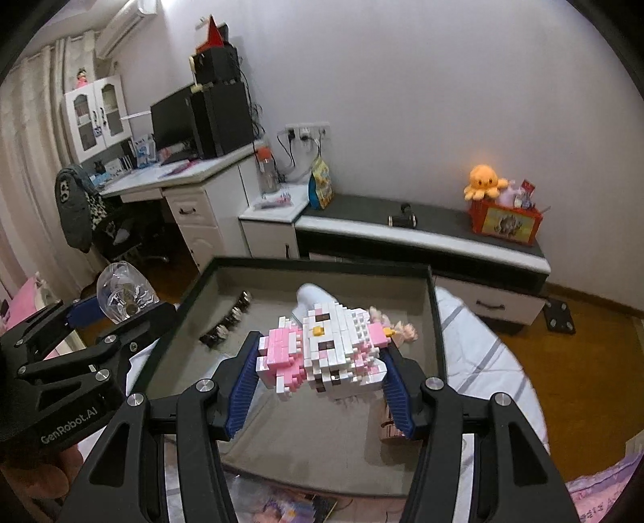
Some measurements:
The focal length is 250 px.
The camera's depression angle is 39°.
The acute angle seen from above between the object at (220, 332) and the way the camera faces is 35°.
